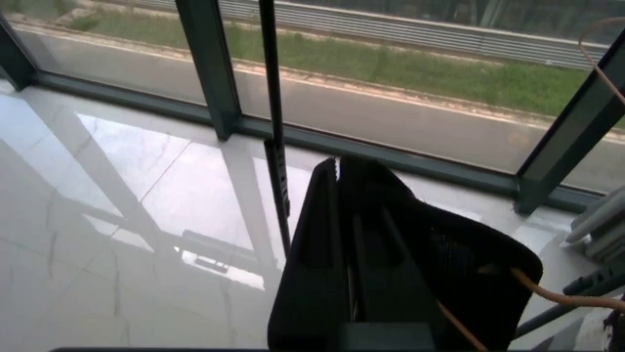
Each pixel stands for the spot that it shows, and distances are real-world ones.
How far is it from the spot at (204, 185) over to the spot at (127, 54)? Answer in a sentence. The straight-line distance between the spot at (204, 185) and the spot at (127, 54) is 0.79 m.
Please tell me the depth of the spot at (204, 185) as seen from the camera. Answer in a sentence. Relative to the camera, the spot at (204, 185) sits at a depth of 1.43 m.
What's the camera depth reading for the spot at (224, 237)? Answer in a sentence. The spot at (224, 237) appears at a camera distance of 1.28 m.
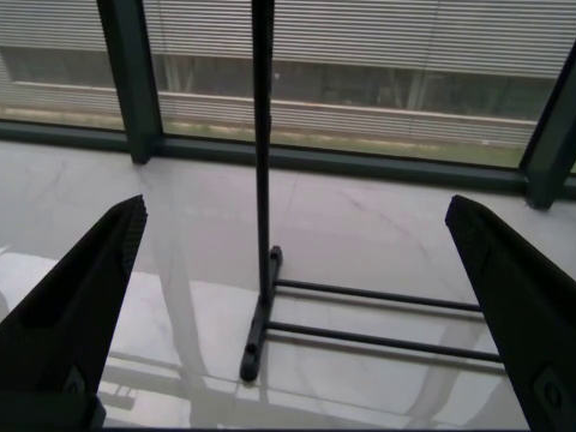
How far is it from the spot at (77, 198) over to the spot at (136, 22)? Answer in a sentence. The straight-line distance between the spot at (77, 198) and the spot at (136, 22) is 0.63 m.
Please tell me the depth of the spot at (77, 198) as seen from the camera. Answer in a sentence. Relative to the camera, the spot at (77, 198) sits at a depth of 1.25 m.
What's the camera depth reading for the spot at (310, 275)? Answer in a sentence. The spot at (310, 275) appears at a camera distance of 1.06 m.
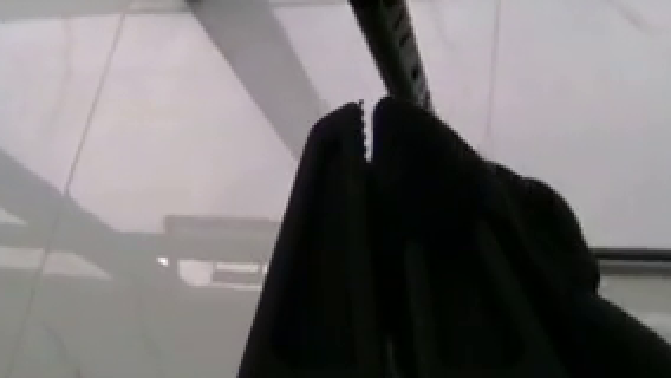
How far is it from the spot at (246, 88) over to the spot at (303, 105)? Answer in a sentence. The straight-line distance between the spot at (246, 88) and the spot at (303, 105) is 0.12 m.
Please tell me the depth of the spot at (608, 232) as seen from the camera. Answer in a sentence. Relative to the camera, the spot at (608, 232) sits at a depth of 1.15 m.
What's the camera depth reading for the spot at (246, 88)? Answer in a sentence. The spot at (246, 88) appears at a camera distance of 1.39 m.
